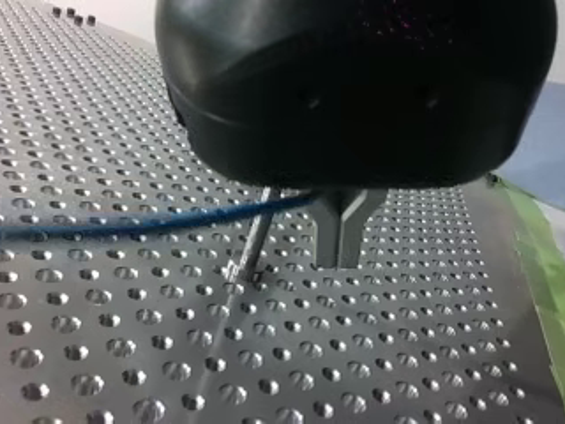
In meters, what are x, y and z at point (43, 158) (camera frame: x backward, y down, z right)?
(-0.288, -0.028, -0.126)

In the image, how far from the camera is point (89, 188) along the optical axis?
10.75 inches

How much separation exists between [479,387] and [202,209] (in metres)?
0.163

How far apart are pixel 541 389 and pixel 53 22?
23.75 inches

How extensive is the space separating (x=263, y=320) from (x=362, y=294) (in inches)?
2.67

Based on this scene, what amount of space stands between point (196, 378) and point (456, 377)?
11.4 centimetres

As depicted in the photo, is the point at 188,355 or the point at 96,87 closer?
the point at 188,355

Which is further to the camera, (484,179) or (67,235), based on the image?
(484,179)

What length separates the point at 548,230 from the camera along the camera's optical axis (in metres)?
0.489

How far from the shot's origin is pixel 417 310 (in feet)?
0.868

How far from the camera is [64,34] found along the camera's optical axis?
22.52 inches

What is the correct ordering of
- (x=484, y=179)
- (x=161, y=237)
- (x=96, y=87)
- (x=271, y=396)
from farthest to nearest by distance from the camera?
1. (x=484, y=179)
2. (x=96, y=87)
3. (x=161, y=237)
4. (x=271, y=396)

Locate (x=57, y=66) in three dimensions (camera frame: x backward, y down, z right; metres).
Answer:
(-0.456, -0.121, -0.186)

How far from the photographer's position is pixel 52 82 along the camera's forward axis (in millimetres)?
411

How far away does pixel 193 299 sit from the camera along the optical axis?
0.700ft

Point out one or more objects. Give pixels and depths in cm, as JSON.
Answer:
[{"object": "slim metal post", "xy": [255, 242], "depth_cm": 24.0}]

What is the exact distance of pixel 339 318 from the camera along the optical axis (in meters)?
0.238

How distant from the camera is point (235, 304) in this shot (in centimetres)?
21.9
